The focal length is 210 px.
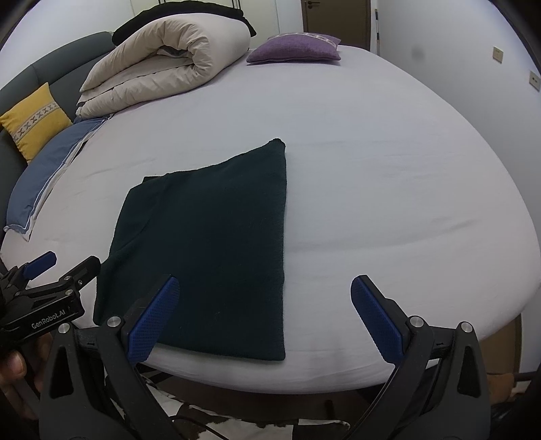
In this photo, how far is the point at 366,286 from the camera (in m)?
0.099

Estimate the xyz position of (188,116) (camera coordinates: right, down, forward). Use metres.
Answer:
(-0.197, -0.259, 0.446)

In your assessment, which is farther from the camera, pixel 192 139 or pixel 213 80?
pixel 213 80

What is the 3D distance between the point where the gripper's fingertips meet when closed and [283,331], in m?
0.071

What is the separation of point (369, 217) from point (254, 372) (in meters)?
0.199

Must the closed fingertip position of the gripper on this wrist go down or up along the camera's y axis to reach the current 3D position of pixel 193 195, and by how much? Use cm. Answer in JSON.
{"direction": "up", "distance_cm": 7.0}

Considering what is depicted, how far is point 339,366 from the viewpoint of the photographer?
0.456 feet

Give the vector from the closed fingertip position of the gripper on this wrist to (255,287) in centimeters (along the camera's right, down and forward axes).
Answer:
(-1.2, 2.4, 5.5)

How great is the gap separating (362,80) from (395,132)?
1.051 feet

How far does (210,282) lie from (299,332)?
9.5 centimetres

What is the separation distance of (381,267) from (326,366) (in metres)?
0.108

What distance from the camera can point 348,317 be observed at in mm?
163

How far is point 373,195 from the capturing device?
0.772 ft

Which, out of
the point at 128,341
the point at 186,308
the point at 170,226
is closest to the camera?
the point at 128,341

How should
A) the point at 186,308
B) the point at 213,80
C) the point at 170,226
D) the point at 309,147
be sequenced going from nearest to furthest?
1. the point at 186,308
2. the point at 170,226
3. the point at 309,147
4. the point at 213,80

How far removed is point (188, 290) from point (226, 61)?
0.758 meters

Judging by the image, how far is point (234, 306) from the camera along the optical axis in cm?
17.5

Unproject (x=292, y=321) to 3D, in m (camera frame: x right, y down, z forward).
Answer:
(0.021, 0.088, 0.169)

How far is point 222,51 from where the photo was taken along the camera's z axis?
0.516 metres

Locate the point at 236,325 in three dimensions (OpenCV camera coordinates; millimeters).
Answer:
(-27, 90, 165)

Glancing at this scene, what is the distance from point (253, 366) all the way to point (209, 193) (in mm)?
198

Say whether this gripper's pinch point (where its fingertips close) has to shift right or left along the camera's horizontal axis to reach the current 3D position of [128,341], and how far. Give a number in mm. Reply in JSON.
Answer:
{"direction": "left", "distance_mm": 54}

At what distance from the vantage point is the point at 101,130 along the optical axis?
0.581 metres

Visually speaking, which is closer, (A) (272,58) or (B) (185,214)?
(B) (185,214)

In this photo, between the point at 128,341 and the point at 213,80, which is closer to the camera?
the point at 128,341

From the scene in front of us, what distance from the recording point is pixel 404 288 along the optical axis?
0.168 meters

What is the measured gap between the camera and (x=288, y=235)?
0.220 m
